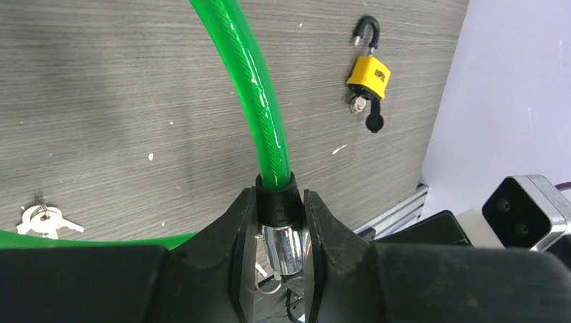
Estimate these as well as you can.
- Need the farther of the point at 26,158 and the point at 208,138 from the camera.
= point at 208,138
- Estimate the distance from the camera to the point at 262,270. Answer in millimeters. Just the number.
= 373
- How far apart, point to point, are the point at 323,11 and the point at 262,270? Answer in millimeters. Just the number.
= 290
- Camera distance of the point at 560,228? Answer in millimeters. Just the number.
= 179
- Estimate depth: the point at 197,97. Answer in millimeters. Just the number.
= 242
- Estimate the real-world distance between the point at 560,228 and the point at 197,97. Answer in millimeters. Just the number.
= 249
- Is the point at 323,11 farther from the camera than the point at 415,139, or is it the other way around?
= point at 415,139
